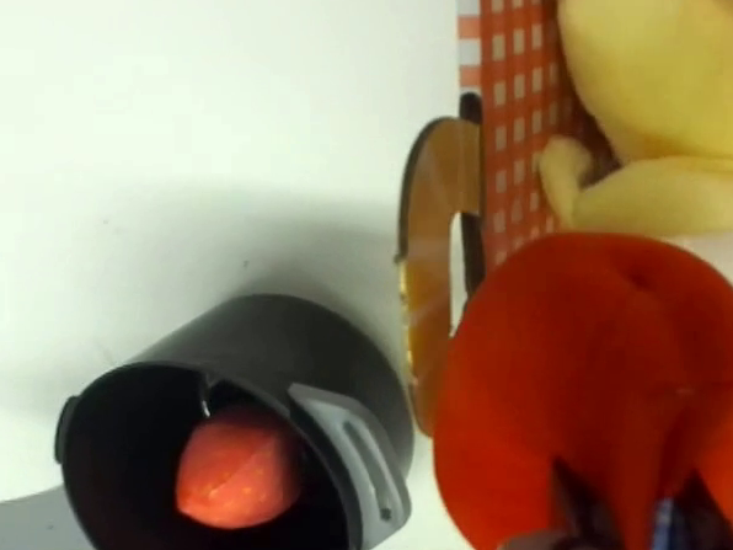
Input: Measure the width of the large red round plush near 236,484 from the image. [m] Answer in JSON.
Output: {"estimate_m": 0.046}
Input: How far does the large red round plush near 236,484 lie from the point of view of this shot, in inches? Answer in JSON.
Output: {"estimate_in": 13.5}
